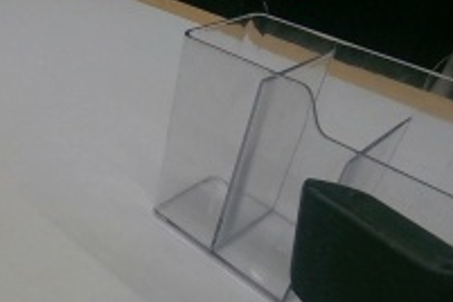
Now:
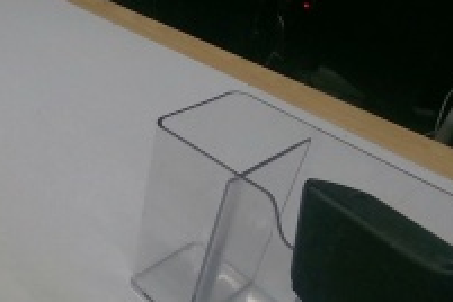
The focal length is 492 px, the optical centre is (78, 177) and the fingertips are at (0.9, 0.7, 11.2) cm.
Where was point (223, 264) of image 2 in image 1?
[245, 191]
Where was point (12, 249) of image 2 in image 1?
[30, 186]
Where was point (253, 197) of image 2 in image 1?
[289, 92]
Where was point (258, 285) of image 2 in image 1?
[279, 211]
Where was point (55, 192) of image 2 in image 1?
[67, 137]
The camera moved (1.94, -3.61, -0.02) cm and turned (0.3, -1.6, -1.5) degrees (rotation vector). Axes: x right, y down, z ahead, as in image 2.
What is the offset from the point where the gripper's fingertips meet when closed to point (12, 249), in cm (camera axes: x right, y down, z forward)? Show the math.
Match in image 1: (30, 186)
Lens distortion: small
Without the rotation = (30, 186) rotated by (-0.3, 1.6, 1.5) degrees = (44, 187)
Shift in y = 187 - 249 = -62 px
Pixels from centre = 187 - 177 = 10 px
Depth = (focal length · move down - pixels from centre · move ahead) / shift = (492 · (-3.61) - 10 · (-0.02)) / (-62) = (-1776.12 - (-0.2)) / (-62) = -1775.92 / (-62) = 28.6 cm
Right of the camera = (x - centre x) · depth / focal length = (12 - 78) · 28.6 / 492 = -3.8 cm
Down from the camera = (y - centre y) · depth / focal length = (249 - 177) · 28.6 / 492 = 4.2 cm
From the fingertips = (right, down, depth) - fingertips = (-3.8, 4.2, 28.6) - (0.9, 0.7, 11.2) = (-4.7, 3.5, 17.4) cm
Would closing now pinch that exact spot? no
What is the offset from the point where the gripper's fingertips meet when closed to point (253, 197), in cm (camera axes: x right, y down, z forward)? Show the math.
Match in image 1: (289, 92)
Lens distortion: small
Without the rotation = (289, 92) rotated by (-0.3, 1.6, 1.5) degrees = (307, 99)
Shift in y = 99 - 197 = -98 px
Pixels from centre = 99 - 177 = -78 px
Depth = (focal length · move down - pixels from centre · move ahead) / shift = (492 · (-3.61) - (-78) · (-0.02)) / (-98) = (-1776.12 - 1.56) / (-98) = -1777.68 / (-98) = 18.1 cm
Right of the camera = (x - centre x) · depth / focal length = (253 - 78) · 18.1 / 492 = 6.4 cm
Down from the camera = (y - centre y) · depth / focal length = (197 - 177) · 18.1 / 492 = 0.7 cm
From the fingertips = (right, down, depth) - fingertips = (6.4, 0.7, 18.1) - (0.9, 0.7, 11.2) = (5.5, 0.0, 6.9) cm
Would closing now pinch that exact spot? no
